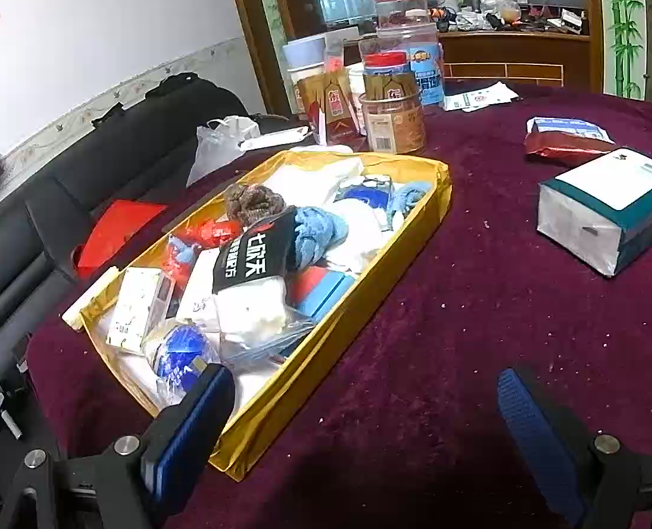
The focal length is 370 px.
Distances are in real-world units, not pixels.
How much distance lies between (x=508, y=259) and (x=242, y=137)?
1.133m

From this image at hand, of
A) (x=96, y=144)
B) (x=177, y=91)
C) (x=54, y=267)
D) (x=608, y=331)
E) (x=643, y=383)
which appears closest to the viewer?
(x=643, y=383)

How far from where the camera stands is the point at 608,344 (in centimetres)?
17.9

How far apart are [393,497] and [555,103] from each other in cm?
65.8

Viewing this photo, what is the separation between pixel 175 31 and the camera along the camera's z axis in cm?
137.2

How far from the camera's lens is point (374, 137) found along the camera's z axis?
45.2 centimetres

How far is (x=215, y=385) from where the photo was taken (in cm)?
9.9

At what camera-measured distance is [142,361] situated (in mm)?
274

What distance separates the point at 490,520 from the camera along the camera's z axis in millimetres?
130

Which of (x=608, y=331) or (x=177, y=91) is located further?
(x=177, y=91)

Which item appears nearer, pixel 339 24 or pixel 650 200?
pixel 650 200

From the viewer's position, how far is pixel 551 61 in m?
0.909

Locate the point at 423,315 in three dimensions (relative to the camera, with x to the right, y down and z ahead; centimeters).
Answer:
(6.7, 3.5, 24.5)

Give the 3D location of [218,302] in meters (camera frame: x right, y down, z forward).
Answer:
(-0.069, 0.024, 0.227)

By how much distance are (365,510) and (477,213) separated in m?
0.271

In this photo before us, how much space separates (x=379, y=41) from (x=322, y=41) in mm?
94

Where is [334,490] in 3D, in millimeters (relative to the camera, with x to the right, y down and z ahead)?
(1, 118, 166)

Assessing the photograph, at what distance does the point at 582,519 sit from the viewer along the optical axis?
4.5 cm

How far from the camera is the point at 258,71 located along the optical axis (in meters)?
1.632

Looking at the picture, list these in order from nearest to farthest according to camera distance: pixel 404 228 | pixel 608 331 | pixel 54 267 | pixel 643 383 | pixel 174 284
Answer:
pixel 643 383
pixel 608 331
pixel 404 228
pixel 174 284
pixel 54 267

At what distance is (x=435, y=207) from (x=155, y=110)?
1.359m

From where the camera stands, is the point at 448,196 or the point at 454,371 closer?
the point at 454,371

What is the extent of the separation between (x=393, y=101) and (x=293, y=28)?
1.302 m
